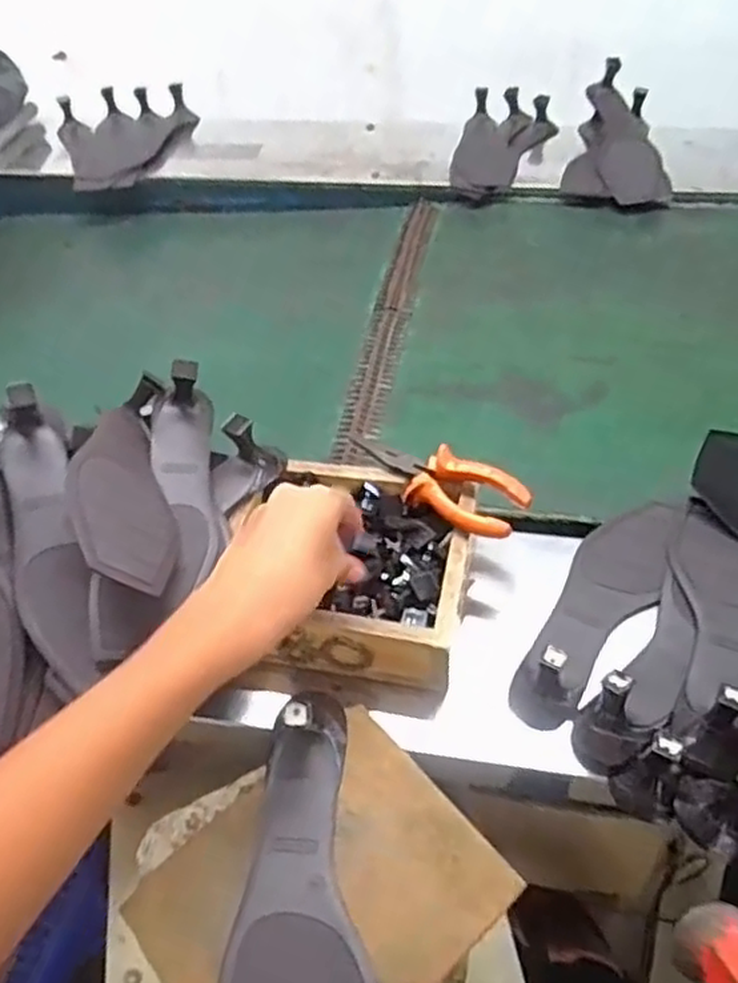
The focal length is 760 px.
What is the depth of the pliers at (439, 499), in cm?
57.6
